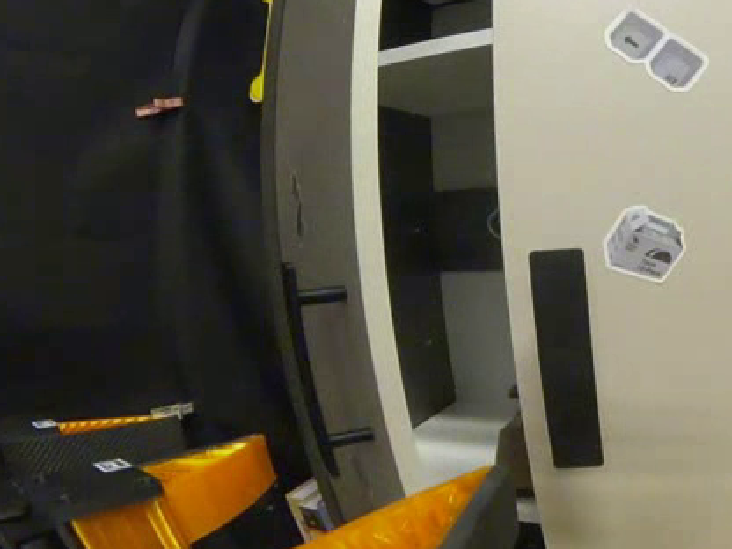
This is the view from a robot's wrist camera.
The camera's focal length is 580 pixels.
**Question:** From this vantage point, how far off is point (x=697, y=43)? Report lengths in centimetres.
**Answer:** around 27.6 centimetres

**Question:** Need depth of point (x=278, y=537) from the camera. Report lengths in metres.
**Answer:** around 0.857 metres

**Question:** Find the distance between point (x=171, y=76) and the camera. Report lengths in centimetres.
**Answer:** around 92.1 centimetres

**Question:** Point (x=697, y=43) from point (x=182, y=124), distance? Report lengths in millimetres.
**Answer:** around 849 millimetres

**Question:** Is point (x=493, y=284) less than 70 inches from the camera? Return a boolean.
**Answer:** true

